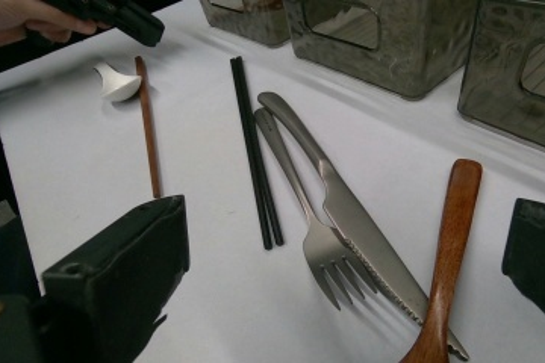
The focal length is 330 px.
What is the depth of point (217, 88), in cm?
31.6
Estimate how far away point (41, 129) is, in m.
0.33
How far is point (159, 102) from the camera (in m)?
0.32
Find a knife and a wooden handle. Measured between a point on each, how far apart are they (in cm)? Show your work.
Knife: at (367, 241), depth ~ 16.9 cm
Wooden handle: at (464, 194), depth ~ 17.5 cm
Offset in the image plane ~ 5.8 cm
Depth offset = 17.5 - 16.9 = 0.6 cm
Total distance = sqrt(offset in the image plane**2 + depth offset**2) = sqrt(5.8**2 + 0.6**2) = 5.8 cm
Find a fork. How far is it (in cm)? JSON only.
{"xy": [330, 257], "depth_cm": 16.8}
